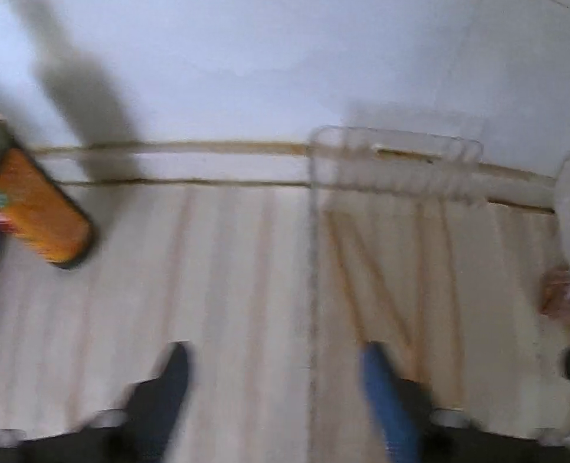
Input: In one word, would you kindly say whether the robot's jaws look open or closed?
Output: Open
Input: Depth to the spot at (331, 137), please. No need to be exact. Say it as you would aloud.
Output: twelve inches
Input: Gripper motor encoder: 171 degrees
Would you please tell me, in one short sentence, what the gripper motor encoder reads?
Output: The gripper motor encoder reads 171 degrees.
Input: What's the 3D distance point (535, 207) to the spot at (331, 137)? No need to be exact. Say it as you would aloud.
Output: ten inches
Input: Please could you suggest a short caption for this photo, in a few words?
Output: Orange-and-black item and thin sticks on a pale striped surface
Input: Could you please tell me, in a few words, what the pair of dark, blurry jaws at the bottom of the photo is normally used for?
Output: Grasping and holding objects
